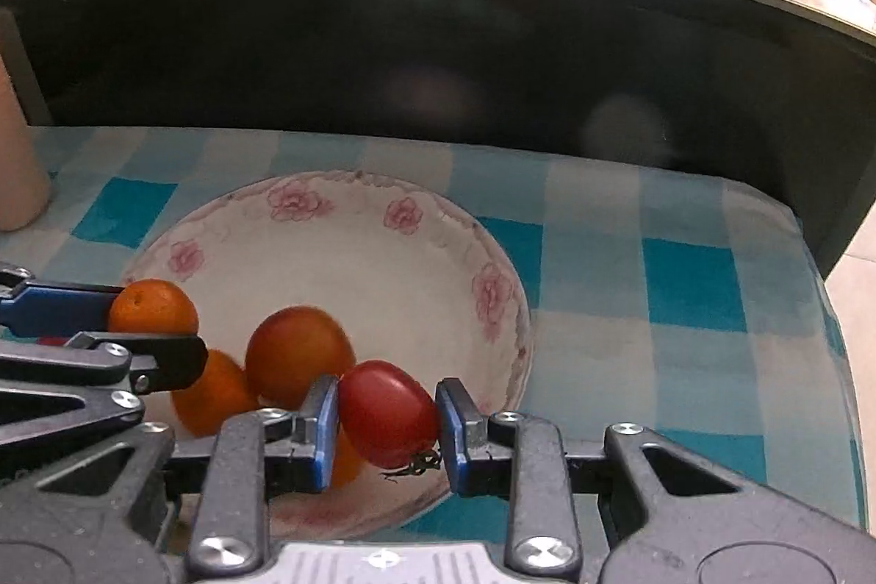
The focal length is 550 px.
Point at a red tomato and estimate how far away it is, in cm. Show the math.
Pixel: (385, 410)
Edge pixels: (355, 365), (414, 454)
Apparent size = sqrt((414 - 355)^2 + (454 - 365)^2) = 107 px
Real size ≈ 2.7 cm
Depth = focal length * real size / apparent size = 550 * 2.7 / 107 = 13.9 cm
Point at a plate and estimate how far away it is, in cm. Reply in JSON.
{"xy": [425, 294], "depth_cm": 25.2}
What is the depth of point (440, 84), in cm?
29.9
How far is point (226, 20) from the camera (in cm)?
29.2
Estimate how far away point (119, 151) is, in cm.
36.3
